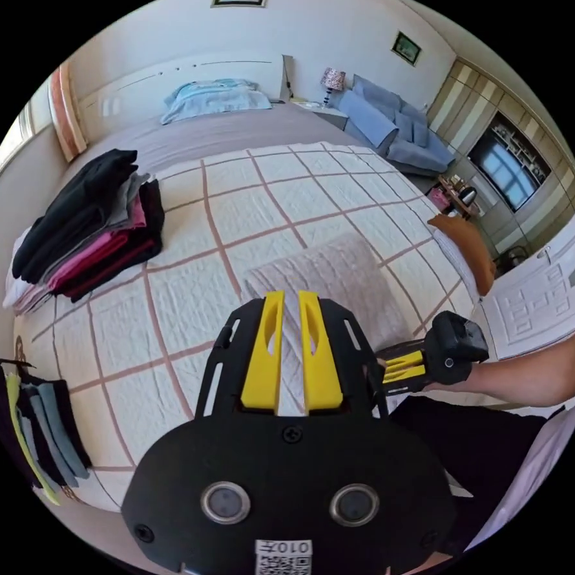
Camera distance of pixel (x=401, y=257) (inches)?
Roughly 16.6 inches from the viewpoint.
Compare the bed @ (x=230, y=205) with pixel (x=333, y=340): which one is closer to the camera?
I'd say pixel (x=333, y=340).
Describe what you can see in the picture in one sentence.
A gripper with yellow fingers is held over a bed with a checked quilt and a stack of folded clothes, in a room with a blue sofa, a lamp and a wall-mounted screen.
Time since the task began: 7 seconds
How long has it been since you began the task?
7 seconds
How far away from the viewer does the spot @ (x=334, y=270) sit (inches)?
Its depth is about 13.6 inches.
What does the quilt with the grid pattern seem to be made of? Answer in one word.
Fabric
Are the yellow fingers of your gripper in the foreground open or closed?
They look nearly closed, with only a narrow gap between them.
